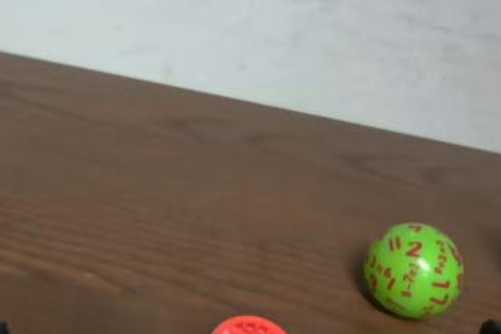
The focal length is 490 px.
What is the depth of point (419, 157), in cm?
58.4
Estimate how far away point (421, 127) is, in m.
0.620
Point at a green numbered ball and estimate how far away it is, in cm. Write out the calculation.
Pixel: (415, 261)
Edges: (364, 270), (462, 270)
Size in the image = 462 - 364 = 98 px
Physical size ≈ 6.4 cm
Depth = focal length × physical size / size in the image = 490 × 6.4 / 98 = 32.0 cm
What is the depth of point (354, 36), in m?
0.555
